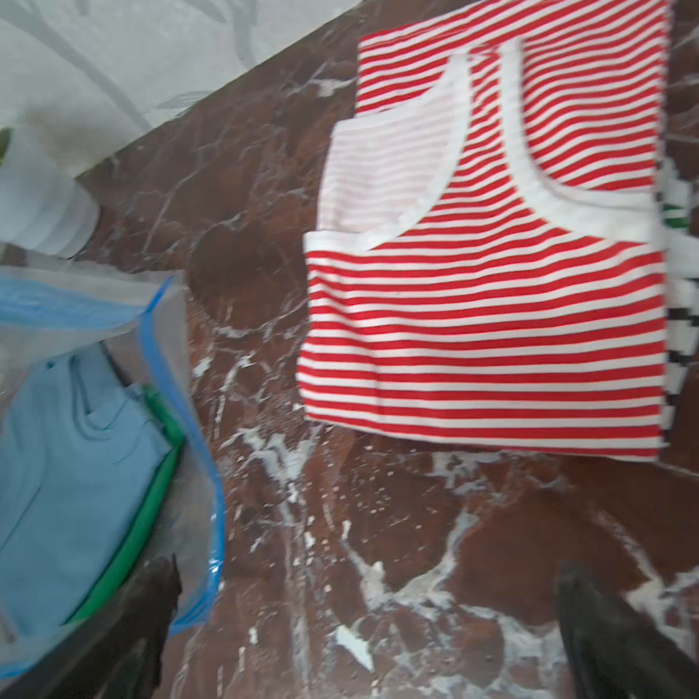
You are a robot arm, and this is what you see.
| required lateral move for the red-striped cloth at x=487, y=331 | right |
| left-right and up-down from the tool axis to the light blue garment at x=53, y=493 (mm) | left 287; down 184 |
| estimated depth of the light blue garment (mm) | 363 |
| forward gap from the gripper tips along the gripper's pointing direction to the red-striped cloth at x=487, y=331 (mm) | 135 |
